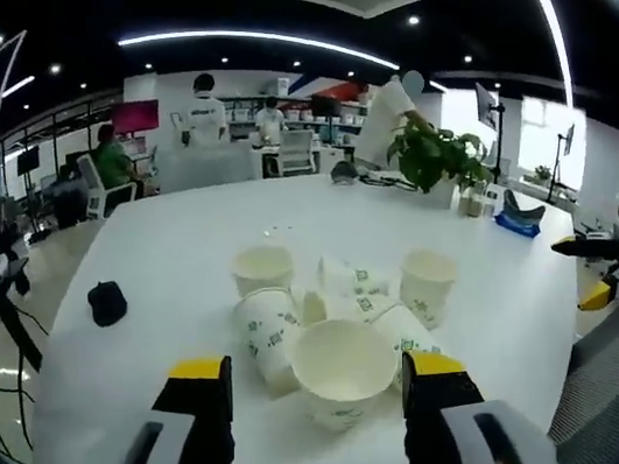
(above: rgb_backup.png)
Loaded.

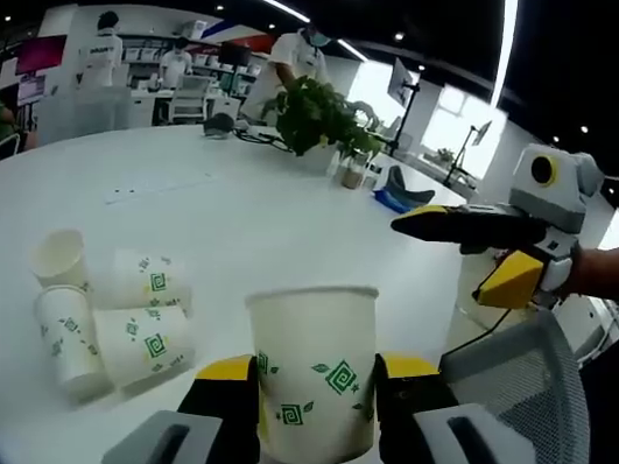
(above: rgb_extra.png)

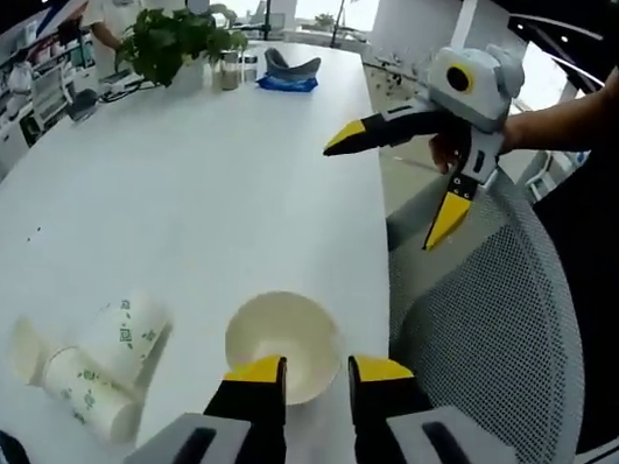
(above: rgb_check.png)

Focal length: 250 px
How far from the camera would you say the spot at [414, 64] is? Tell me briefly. Roughly 145.1 inches.
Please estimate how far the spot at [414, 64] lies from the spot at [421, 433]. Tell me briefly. approx 209.6 inches
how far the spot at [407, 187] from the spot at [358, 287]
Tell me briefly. roughly 72.0 inches
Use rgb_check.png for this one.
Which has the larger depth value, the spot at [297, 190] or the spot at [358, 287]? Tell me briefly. the spot at [297, 190]
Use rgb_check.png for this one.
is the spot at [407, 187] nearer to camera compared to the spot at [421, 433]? No
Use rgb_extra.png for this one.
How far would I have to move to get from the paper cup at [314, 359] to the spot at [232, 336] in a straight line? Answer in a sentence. That's roughly 7.3 inches.
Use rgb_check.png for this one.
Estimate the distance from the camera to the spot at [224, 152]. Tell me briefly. Approximately 16.0 inches.
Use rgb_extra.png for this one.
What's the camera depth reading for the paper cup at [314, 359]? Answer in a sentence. I'd say 3.5 inches.
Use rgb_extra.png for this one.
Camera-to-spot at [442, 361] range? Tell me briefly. 11.2 inches.
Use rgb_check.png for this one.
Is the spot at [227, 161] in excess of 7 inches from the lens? Yes
